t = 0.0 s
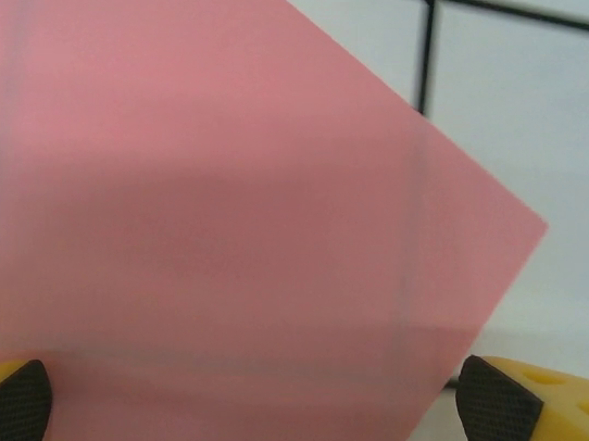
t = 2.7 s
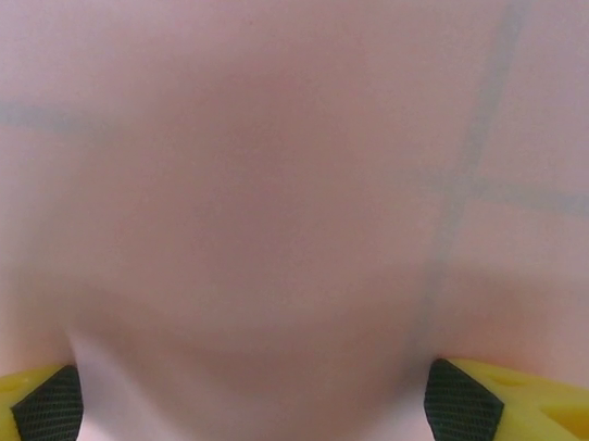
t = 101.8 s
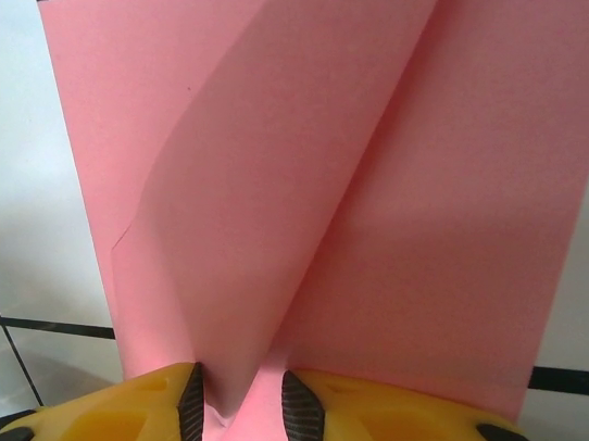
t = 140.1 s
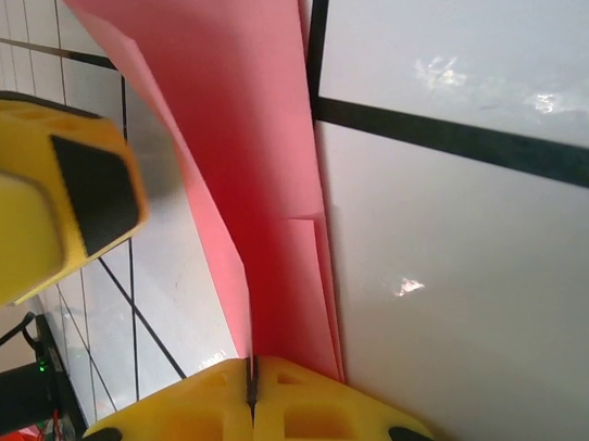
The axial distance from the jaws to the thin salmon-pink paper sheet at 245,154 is 0.6 in.
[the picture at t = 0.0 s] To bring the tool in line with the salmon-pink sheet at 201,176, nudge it left.
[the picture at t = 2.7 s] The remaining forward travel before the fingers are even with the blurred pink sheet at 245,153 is 0.2 in.
